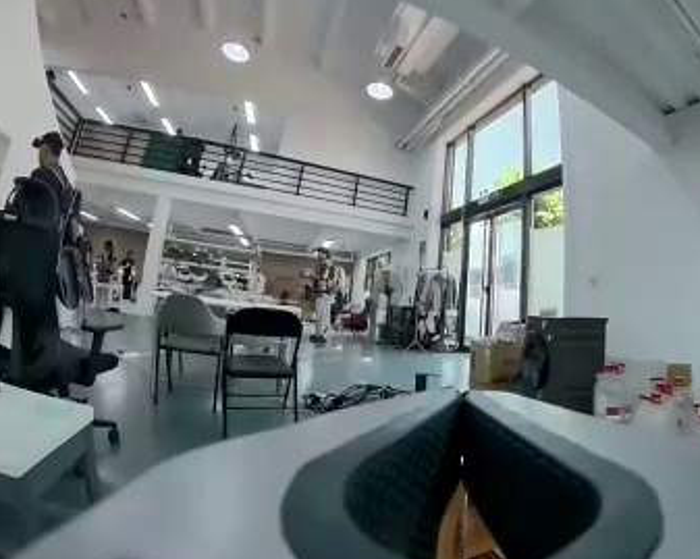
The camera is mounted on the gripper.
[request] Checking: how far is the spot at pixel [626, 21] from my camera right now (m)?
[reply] About 0.949 m from the camera.
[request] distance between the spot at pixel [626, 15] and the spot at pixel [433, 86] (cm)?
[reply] Estimated: 501.9 cm.
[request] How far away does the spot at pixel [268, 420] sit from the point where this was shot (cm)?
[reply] Maybe 214.9 cm.
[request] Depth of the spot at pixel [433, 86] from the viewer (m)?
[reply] Close to 5.356 m.
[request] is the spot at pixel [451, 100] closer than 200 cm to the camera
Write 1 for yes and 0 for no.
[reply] 0
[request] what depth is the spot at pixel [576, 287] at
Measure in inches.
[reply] Roughly 101.8 in.
